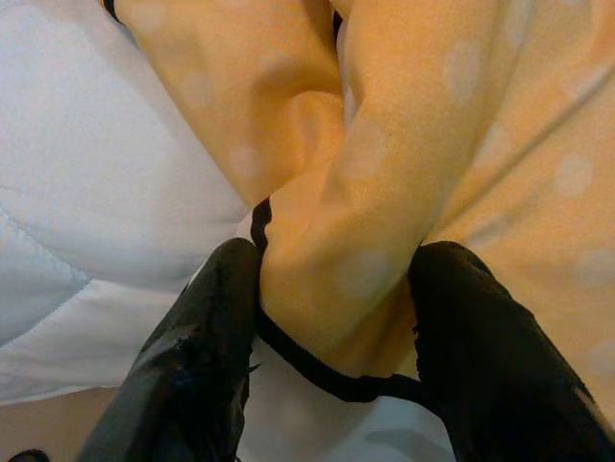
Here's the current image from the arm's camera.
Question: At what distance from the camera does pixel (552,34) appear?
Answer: 3.6 inches

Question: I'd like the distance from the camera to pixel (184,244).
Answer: 5.7 inches

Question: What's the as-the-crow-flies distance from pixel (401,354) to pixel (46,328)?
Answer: 5.7 inches

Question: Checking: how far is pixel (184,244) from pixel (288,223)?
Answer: 2.8 inches

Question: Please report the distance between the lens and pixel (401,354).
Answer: 3.7 inches

